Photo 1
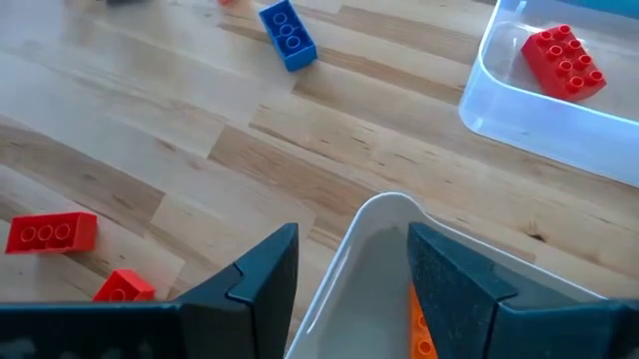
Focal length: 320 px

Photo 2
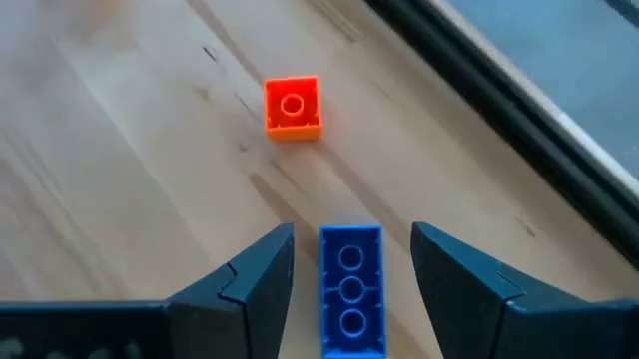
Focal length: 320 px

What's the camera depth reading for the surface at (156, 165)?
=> About 20.2 centimeters
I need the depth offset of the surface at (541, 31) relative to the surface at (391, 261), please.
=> About 3.1 centimeters
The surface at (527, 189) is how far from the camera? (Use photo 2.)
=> About 20.0 centimeters
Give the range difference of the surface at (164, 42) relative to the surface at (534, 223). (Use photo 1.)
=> About 9.7 centimeters
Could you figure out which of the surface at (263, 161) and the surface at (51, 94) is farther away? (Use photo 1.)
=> The surface at (51, 94)
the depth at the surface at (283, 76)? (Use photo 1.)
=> About 32.3 centimeters
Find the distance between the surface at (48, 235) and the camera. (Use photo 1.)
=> About 28.1 centimeters
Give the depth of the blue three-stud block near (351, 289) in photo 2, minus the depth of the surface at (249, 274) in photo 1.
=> 9.7 centimeters
